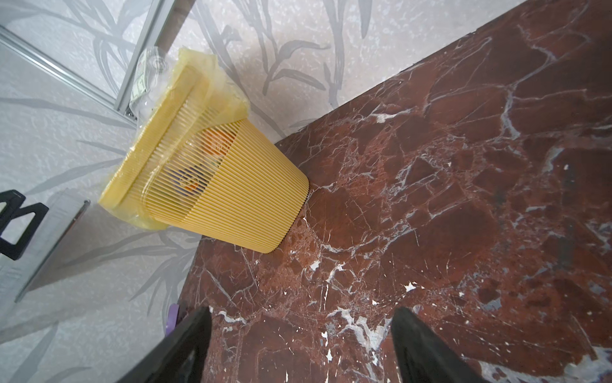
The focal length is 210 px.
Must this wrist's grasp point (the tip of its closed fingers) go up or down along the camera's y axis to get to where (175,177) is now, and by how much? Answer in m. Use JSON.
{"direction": "up", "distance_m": 0.070}

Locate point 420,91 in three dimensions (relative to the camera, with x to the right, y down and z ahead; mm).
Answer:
(220, -172, 386)

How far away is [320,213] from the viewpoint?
0.425 metres

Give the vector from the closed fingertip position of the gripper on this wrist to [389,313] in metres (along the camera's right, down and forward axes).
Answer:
(0.115, 0.090, 0.174)

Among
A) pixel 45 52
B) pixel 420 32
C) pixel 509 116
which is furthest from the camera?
pixel 45 52

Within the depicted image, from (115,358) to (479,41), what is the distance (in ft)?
3.627

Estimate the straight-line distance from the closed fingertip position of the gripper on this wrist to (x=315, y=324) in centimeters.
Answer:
27.5

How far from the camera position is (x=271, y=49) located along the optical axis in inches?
19.26

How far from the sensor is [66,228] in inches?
20.59

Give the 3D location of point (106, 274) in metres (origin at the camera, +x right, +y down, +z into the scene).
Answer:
(-0.571, 0.227, 0.643)

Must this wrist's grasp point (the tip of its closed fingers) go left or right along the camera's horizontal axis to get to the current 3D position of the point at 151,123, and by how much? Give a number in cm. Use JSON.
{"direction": "left", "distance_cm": 18.1}

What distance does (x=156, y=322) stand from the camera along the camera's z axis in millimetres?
705

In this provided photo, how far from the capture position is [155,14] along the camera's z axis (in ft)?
1.420

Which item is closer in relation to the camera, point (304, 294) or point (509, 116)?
point (509, 116)

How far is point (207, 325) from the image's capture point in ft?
0.302

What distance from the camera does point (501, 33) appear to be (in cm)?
32.8

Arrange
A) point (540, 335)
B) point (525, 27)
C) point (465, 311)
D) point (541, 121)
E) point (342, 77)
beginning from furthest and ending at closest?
point (342, 77), point (525, 27), point (541, 121), point (465, 311), point (540, 335)

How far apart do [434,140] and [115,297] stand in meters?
0.901

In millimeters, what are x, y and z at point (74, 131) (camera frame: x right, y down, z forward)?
(-674, -174, 647)

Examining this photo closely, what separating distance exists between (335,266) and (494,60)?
376mm

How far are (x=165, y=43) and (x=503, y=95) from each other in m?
0.675

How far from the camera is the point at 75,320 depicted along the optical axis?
0.582 metres

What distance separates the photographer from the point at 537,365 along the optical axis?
179 mm

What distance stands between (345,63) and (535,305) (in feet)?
1.562

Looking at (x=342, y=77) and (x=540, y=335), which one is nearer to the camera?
(x=540, y=335)

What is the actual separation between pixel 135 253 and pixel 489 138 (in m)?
0.917

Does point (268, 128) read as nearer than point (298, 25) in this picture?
No
